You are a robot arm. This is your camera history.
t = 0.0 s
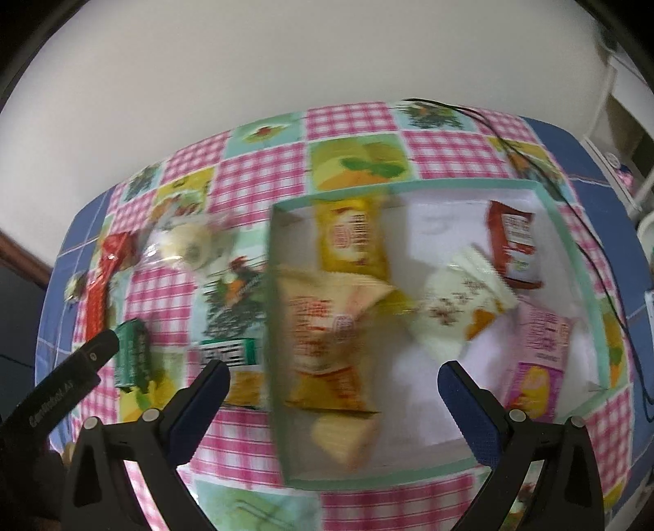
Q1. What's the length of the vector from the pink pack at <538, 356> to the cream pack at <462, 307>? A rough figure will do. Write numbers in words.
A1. seven centimetres

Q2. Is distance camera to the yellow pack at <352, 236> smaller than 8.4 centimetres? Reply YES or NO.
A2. NO

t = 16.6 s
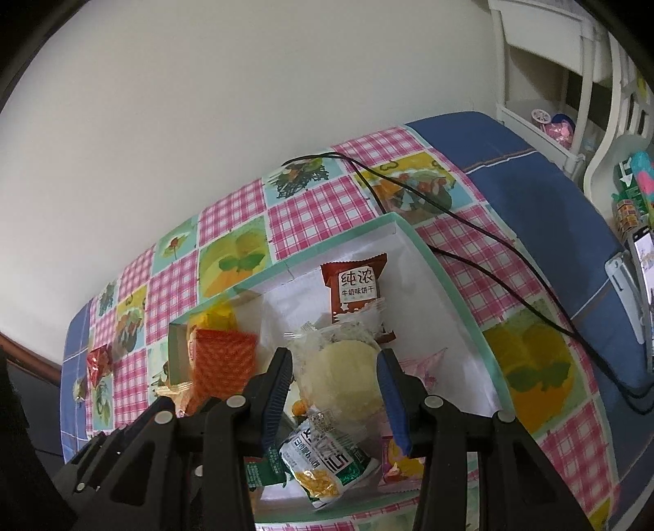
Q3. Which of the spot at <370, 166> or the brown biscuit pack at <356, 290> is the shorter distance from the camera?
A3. the brown biscuit pack at <356, 290>

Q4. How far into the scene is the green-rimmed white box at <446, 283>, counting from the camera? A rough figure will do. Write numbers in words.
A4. nineteen centimetres

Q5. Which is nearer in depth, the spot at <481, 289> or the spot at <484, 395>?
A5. the spot at <484, 395>

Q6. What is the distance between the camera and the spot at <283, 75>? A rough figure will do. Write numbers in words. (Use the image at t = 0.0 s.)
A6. twenty-six centimetres

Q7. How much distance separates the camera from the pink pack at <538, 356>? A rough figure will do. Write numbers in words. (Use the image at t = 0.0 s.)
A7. thirteen centimetres

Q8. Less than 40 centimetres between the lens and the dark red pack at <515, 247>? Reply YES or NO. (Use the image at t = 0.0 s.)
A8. YES

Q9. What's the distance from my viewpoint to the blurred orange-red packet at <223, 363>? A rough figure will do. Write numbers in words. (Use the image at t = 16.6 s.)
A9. nineteen centimetres

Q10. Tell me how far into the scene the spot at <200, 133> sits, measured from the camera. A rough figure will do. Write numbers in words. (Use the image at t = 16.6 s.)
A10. twenty-nine centimetres

